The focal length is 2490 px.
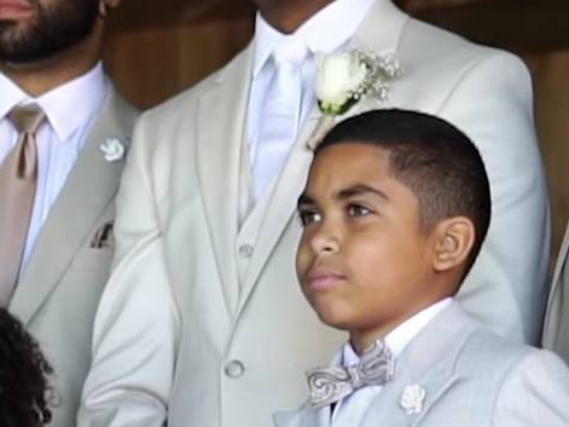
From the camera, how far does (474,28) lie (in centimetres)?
638

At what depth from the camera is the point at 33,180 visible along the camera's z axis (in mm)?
4312

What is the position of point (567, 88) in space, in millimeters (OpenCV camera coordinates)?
(726, -319, 6363)

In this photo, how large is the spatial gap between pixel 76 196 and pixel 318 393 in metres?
1.17

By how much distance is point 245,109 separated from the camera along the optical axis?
13.3 ft

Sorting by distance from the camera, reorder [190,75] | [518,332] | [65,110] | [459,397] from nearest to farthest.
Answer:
[459,397] < [518,332] < [65,110] < [190,75]

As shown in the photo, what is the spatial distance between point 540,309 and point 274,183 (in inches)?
18.0

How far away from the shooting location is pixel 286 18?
13.6ft

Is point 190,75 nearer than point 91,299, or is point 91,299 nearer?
point 91,299

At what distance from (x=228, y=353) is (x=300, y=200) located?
1.76 feet

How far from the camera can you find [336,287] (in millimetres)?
3208

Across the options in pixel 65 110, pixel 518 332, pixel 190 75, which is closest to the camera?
pixel 518 332

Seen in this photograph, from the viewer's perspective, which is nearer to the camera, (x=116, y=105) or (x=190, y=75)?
(x=116, y=105)

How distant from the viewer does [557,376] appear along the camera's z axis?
10.2 feet

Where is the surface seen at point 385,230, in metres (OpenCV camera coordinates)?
(0.13, 0.02, 3.24)

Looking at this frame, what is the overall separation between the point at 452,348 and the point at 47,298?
1.18 metres

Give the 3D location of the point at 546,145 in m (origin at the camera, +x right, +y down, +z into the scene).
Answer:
(0.68, -0.17, 6.41)

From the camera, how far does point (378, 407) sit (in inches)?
125

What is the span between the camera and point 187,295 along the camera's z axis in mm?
3928

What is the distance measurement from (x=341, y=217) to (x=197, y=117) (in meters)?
0.85

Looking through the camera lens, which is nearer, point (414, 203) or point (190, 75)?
point (414, 203)

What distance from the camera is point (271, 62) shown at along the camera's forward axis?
4.10 meters

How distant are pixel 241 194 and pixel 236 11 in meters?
2.78
